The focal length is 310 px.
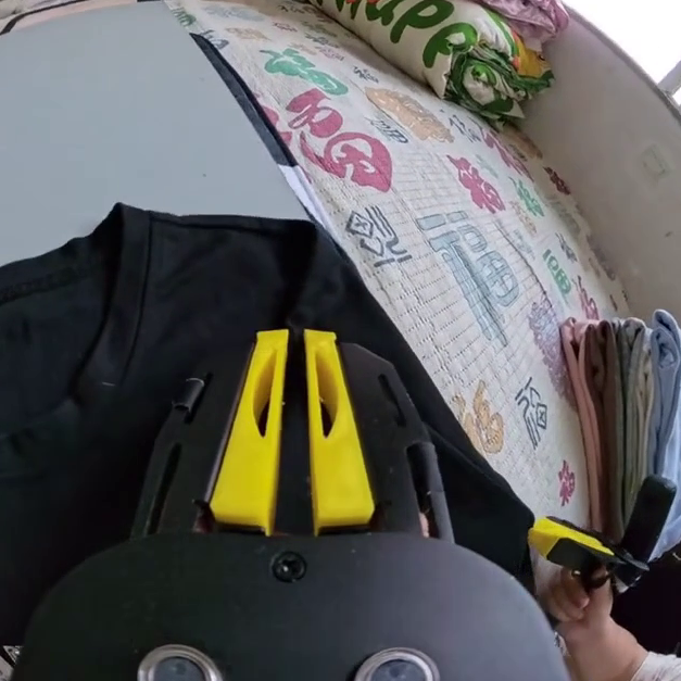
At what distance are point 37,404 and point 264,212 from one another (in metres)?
0.307

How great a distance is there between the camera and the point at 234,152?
349 mm

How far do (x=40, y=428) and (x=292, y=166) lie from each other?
17.08 inches

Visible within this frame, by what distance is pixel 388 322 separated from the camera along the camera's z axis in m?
0.328

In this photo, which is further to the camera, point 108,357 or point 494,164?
point 494,164

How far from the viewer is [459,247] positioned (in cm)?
52.5

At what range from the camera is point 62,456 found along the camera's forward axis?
16.3cm

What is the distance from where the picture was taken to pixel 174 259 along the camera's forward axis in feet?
0.824

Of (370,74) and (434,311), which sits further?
(370,74)

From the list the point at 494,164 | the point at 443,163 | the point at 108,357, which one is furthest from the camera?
the point at 494,164

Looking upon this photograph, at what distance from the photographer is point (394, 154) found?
561 millimetres

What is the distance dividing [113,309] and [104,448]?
118 mm

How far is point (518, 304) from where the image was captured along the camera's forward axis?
0.557m

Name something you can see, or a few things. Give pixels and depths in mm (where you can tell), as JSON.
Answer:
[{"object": "grey mat", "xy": [65, 122], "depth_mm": 249}, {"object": "rolled printed quilt", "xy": [414, 29]}, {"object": "patterned bed quilt", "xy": [467, 251], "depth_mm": 533}, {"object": "black short sleeve shirt", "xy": [22, 405]}]

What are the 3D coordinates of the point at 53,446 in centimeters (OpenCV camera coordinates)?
(-21.9, 8.8, 16.1)

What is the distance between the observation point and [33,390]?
0.537 feet

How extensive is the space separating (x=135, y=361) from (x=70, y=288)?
99 millimetres

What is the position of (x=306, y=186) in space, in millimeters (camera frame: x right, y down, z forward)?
(-42, -213, 390)
